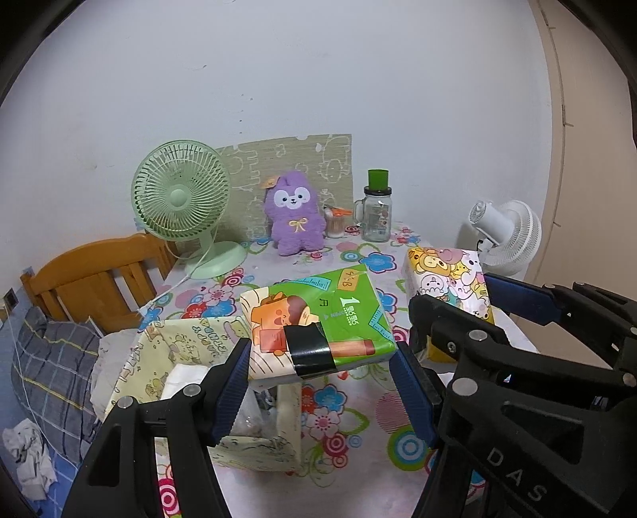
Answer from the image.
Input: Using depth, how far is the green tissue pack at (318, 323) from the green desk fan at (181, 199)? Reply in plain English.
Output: ~42.3 cm
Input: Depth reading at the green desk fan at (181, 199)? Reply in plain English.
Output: The camera is 39.5 cm from the green desk fan at (181, 199).
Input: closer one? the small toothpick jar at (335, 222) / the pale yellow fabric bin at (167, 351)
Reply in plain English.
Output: The pale yellow fabric bin.
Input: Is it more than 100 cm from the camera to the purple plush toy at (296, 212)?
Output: No.
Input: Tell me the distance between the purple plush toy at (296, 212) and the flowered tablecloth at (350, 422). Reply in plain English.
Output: It's about 47.5 cm.
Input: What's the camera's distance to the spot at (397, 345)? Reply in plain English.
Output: Roughly 10.8 cm from the viewpoint.
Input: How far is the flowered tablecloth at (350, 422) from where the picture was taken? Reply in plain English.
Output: Looks like 25.0 cm.
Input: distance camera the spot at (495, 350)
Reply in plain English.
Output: Looks like 6.1 cm.
